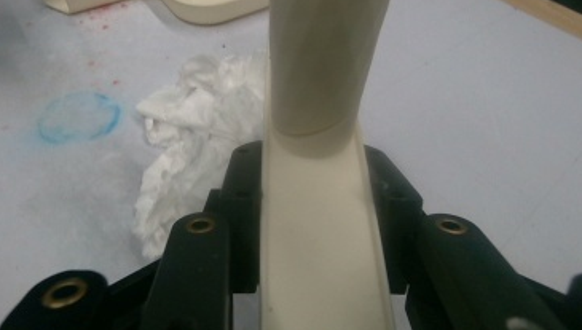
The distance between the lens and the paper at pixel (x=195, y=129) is 21 centimeters.
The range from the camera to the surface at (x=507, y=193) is 21 centimeters.
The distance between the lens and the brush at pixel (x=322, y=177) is 9 centimeters.
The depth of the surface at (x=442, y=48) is 29 centimeters.
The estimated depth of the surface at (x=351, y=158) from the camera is 10 centimeters.
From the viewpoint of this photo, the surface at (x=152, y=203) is 18 centimeters away.
